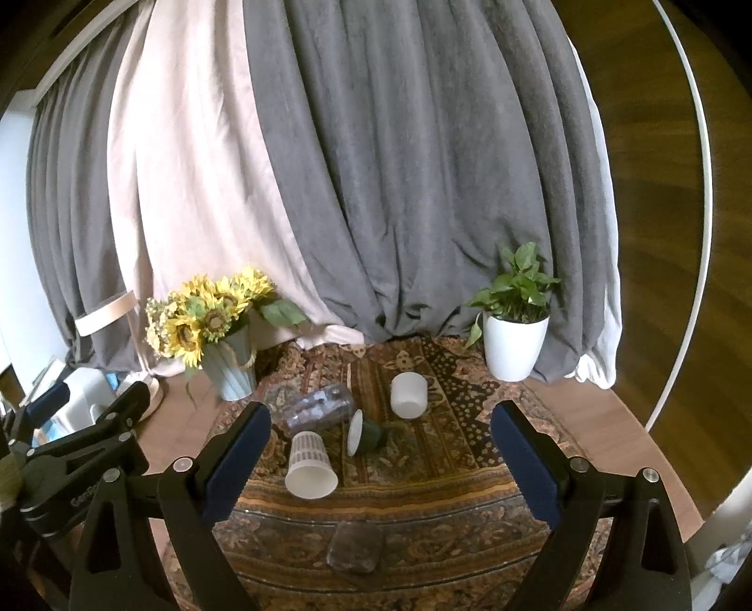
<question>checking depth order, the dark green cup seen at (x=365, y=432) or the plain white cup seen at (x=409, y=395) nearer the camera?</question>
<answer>the dark green cup</answer>
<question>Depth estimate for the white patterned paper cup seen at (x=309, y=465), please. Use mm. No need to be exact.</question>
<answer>349 mm</answer>
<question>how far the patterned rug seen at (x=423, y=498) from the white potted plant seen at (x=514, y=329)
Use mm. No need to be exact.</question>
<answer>336 mm</answer>
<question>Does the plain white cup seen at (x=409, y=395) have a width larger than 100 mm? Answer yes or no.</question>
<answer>no</answer>
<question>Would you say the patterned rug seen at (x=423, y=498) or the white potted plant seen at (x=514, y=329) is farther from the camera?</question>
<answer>the white potted plant</answer>
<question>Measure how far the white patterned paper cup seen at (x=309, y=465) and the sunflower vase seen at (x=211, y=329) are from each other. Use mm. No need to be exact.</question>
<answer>285 mm</answer>
